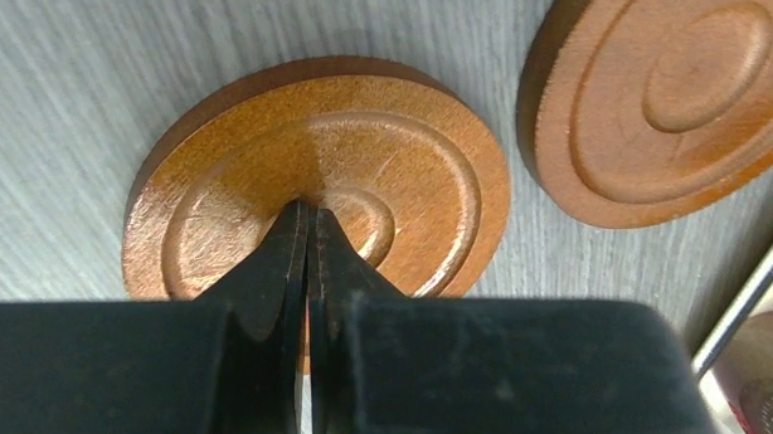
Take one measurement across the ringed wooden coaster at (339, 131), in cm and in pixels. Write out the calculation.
Real size ≈ 9.8 cm
Opposite edges: (136, 179), (507, 174)
Apparent size = √((507 − 136)² + (179 − 174)²) = 371 px
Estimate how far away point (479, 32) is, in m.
0.136
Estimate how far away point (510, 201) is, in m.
0.174
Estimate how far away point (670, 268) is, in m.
0.220
